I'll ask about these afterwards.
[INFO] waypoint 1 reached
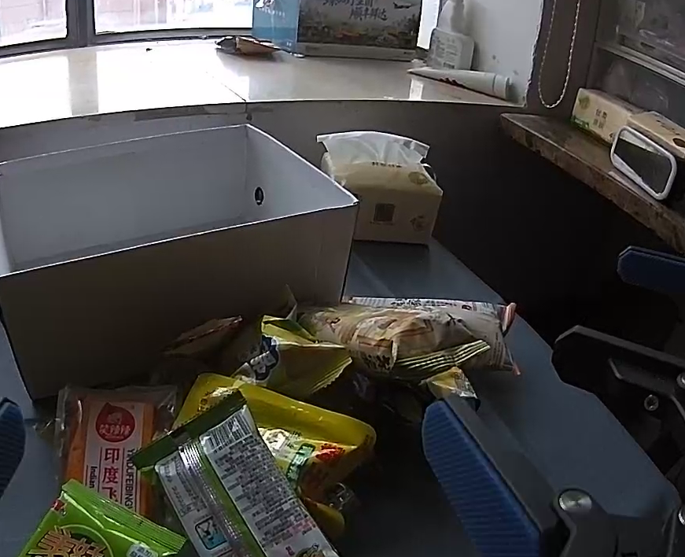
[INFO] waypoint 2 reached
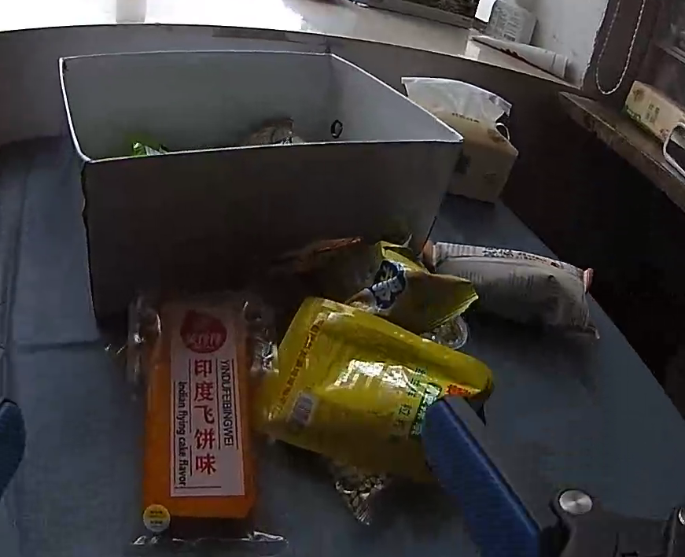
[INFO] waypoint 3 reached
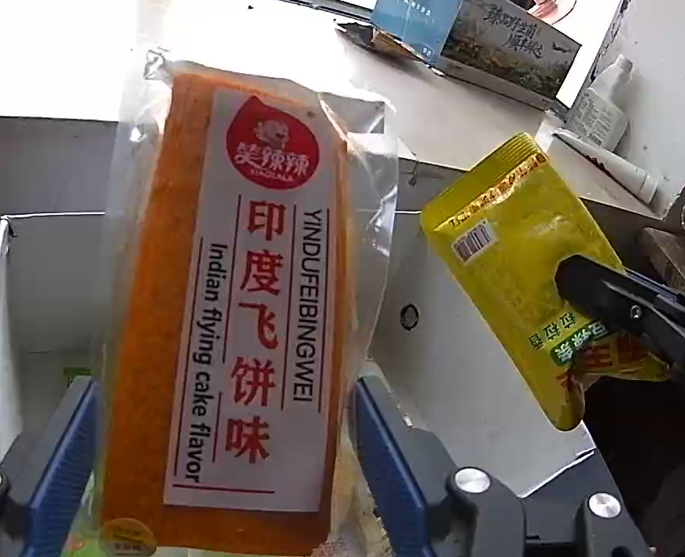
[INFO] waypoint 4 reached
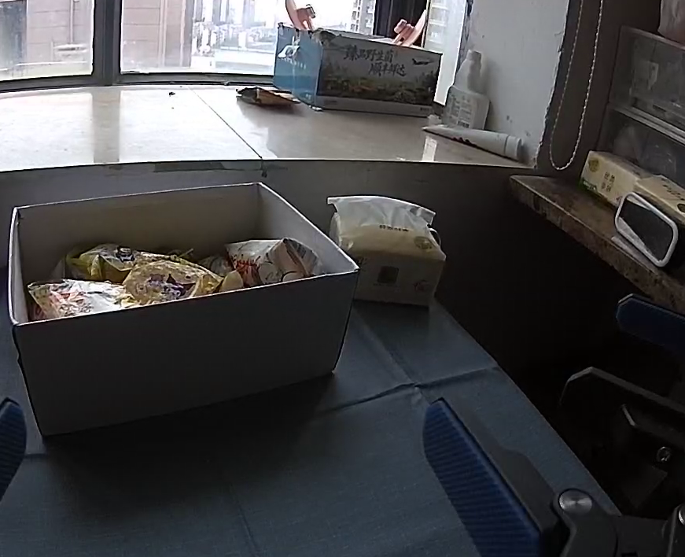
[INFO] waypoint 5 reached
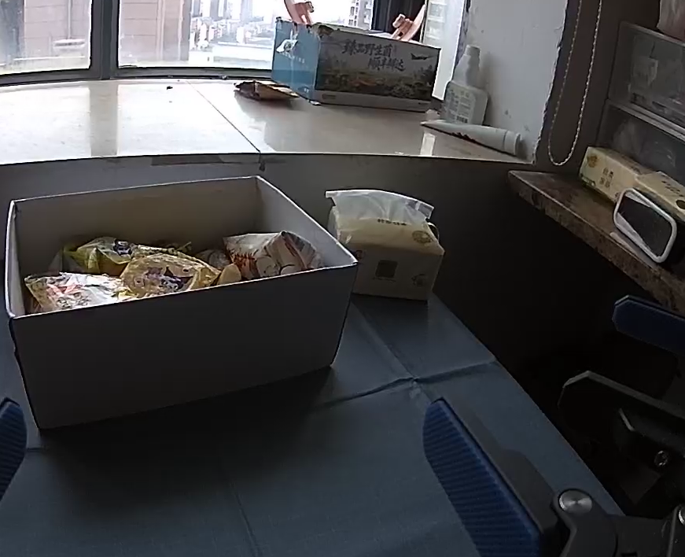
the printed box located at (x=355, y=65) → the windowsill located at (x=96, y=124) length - 53.6 cm
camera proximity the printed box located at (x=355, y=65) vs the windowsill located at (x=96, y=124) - The windowsill
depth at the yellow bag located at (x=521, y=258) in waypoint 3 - 20.0 cm
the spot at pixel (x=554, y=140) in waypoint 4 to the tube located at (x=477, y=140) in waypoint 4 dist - 15.7 cm
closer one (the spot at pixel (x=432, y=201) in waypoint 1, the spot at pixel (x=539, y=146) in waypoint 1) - The spot at pixel (x=432, y=201) in waypoint 1
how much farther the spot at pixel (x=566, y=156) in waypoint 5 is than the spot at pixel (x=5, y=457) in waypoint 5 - 77.9 cm
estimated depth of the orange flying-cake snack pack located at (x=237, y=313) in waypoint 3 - 10.9 cm
